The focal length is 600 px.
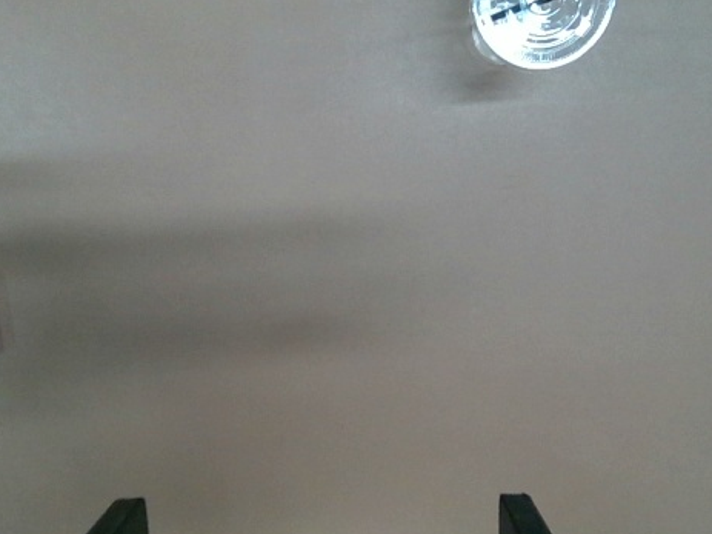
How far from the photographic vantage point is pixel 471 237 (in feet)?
1.944

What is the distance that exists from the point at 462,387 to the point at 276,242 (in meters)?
0.247

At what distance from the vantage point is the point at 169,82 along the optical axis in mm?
575

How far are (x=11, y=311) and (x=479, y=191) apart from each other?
0.506 metres

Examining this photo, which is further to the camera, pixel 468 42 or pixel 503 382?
pixel 503 382

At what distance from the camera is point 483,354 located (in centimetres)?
61.8

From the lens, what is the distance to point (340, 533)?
0.675 m

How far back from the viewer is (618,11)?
1.773 feet

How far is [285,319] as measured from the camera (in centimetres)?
62.2

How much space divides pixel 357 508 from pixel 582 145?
1.497 feet

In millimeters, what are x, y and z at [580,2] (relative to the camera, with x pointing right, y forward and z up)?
(154, 410, 181)

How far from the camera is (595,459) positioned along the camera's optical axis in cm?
63.8

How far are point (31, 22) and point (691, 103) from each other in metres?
0.625

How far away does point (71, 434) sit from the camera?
665 mm

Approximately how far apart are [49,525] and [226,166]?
18.90 inches

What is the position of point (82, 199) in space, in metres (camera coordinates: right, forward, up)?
(-0.276, 0.604, 0.068)

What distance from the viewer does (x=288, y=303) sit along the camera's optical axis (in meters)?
0.617

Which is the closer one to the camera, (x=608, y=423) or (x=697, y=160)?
(x=697, y=160)

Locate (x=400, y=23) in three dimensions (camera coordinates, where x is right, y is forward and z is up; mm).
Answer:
(41, 553, 223)

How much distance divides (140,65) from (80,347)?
30.0cm
